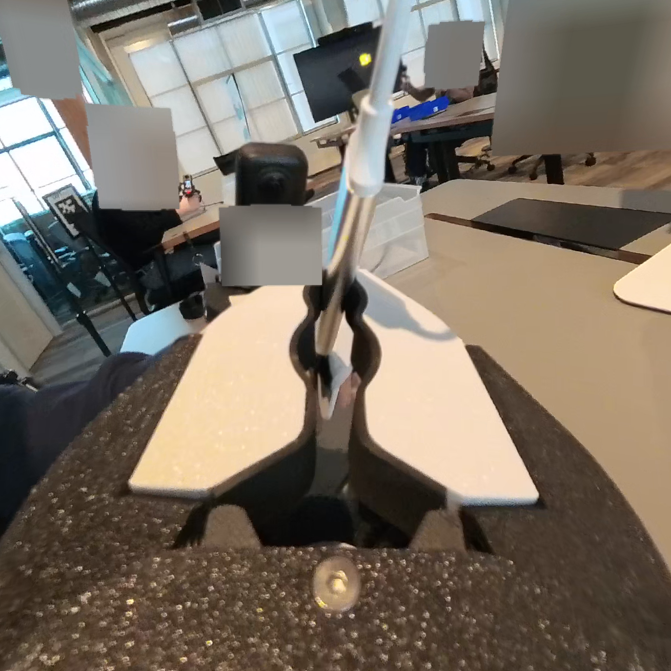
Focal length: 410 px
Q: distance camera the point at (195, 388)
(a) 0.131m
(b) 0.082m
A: b
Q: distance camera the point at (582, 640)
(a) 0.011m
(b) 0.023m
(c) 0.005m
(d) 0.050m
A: d
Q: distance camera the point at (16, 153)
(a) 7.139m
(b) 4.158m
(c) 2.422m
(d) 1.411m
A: b
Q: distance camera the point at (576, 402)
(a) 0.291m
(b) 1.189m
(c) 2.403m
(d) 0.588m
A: a
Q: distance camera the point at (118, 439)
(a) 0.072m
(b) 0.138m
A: a
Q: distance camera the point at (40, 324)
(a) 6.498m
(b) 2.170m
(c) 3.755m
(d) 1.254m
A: c
